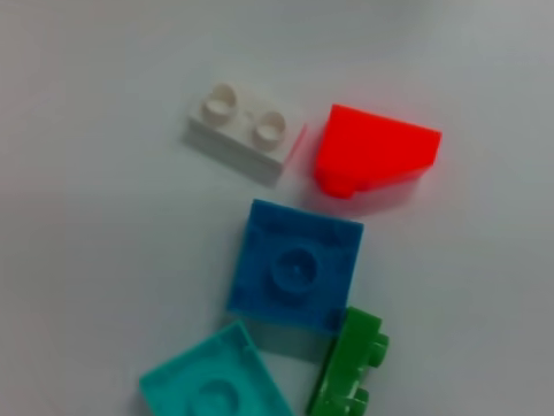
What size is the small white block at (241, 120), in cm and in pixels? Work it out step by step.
True size ≈ 3.0 cm
Endpoints: (198, 101), (294, 145)
Apparent size = √((294 − 198)² + (145 − 101)²) = 106 px
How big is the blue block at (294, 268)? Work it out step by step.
True size ≈ 3.1 cm
Endpoints: (282, 323), (308, 212)
Apparent size = √((308 − 282)² + (323 − 212)²) = 114 px
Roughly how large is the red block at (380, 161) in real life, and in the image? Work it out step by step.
True size ≈ 2.9 cm
Endpoints: (320, 145), (421, 173)
Apparent size = √((421 − 320)² + (173 − 145)²) = 105 px
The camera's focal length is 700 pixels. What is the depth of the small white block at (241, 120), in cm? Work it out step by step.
Distance = focal length × true size ÷ apparent size = 700 × 3.0 ÷ 106 = 19.8 cm
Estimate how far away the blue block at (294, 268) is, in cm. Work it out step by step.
Distance = focal length × true size ÷ apparent size = 700 × 3.1 ÷ 114 = 19.0 cm
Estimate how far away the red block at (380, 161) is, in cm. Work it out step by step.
Distance = focal length × true size ÷ apparent size = 700 × 2.9 ÷ 105 = 19.3 cm
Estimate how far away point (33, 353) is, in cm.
19.4
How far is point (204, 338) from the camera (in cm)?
19.5
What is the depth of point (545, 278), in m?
0.199
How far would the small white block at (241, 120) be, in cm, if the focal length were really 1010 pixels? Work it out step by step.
Distance = focal length × true size ÷ apparent size = 1010 × 3.0 ÷ 106 = 28.6 cm
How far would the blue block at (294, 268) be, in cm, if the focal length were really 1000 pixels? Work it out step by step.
Distance = focal length × true size ÷ apparent size = 1000 × 3.1 ÷ 114 = 27.2 cm
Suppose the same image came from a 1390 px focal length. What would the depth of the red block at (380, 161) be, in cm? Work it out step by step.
Distance = focal length × true size ÷ apparent size = 1390 × 2.9 ÷ 105 = 38.4 cm
